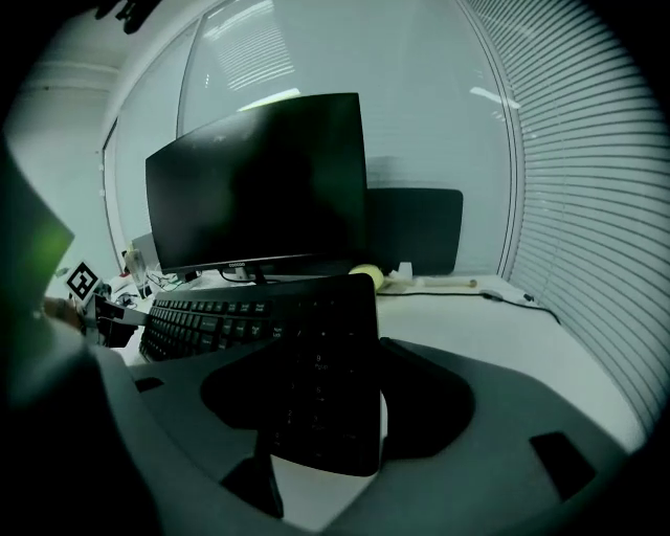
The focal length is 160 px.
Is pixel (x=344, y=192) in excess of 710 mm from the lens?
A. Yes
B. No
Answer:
B
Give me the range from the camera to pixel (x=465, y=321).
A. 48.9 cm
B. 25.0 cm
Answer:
B
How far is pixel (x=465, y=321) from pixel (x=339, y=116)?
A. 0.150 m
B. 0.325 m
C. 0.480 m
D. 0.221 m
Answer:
C
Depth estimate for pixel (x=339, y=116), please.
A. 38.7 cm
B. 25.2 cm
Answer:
B
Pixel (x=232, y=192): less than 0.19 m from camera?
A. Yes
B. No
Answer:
B
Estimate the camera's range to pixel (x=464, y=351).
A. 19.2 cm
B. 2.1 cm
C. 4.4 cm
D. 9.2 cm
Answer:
A
